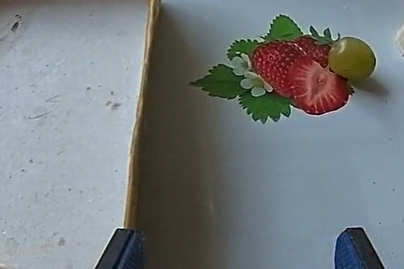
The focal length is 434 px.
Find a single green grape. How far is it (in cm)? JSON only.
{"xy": [353, 57], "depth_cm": 22.9}
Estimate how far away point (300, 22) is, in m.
0.26
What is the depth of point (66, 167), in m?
0.19
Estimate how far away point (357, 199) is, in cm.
19.8
